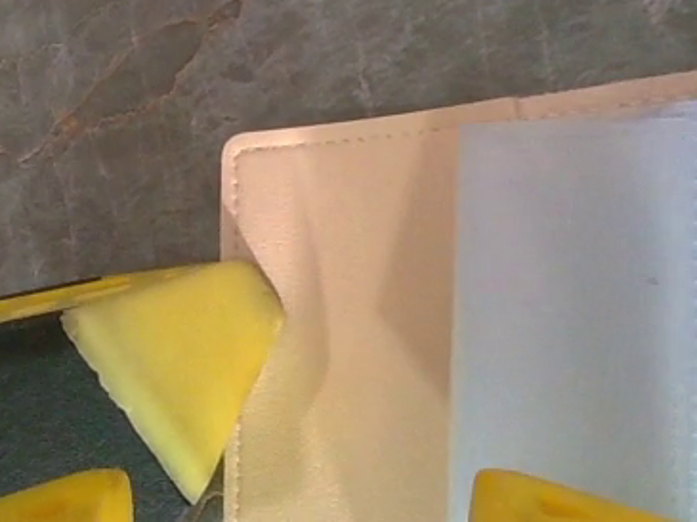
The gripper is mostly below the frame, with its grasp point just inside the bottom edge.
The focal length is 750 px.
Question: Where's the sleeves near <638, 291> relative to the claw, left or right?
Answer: right

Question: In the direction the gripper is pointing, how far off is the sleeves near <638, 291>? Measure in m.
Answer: 0.018

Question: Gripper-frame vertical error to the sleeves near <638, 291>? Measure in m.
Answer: up: 0.020

